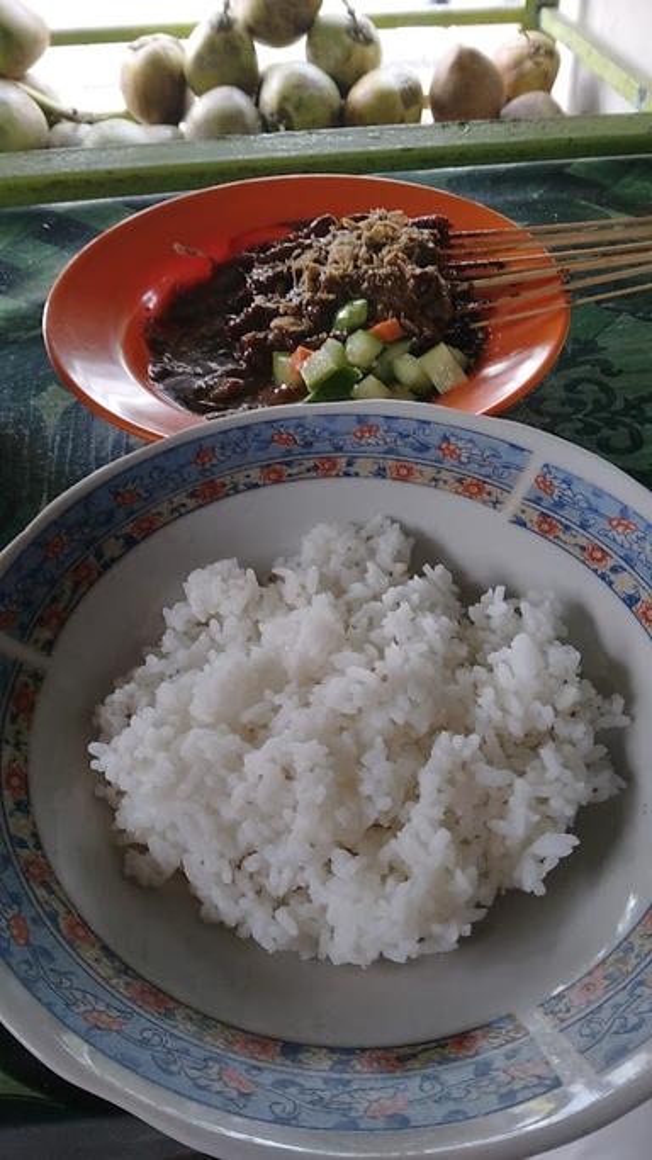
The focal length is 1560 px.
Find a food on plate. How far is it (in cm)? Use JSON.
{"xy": [350, 751], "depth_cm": 43.9}
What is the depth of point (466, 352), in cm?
57.7
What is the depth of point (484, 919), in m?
0.434
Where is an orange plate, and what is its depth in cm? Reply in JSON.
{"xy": [223, 226], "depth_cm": 62.9}
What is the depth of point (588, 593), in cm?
46.2
